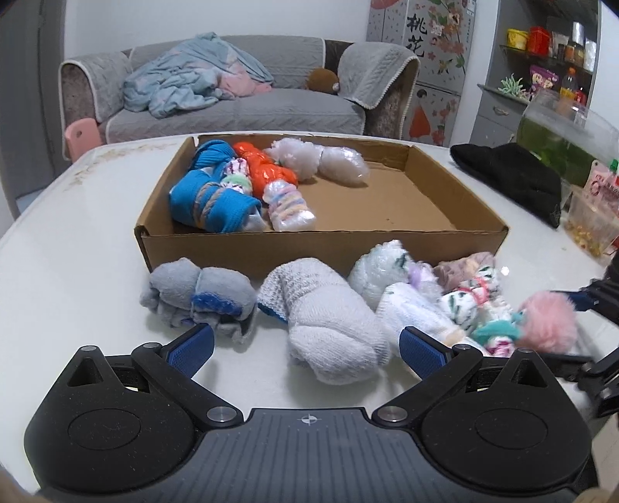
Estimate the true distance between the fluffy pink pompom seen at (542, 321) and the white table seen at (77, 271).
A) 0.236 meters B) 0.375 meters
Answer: B) 0.375 meters
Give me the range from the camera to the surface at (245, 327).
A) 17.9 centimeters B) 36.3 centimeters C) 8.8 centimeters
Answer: A) 17.9 centimeters
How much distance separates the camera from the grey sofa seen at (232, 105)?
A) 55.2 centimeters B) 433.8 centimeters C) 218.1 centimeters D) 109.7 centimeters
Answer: D) 109.7 centimeters
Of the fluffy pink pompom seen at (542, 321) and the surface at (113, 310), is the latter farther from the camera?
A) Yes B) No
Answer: A) Yes
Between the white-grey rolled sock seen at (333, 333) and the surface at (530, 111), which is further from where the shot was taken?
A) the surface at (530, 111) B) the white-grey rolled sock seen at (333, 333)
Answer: A) the surface at (530, 111)
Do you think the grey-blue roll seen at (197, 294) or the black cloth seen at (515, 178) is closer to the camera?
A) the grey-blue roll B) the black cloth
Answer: A) the grey-blue roll
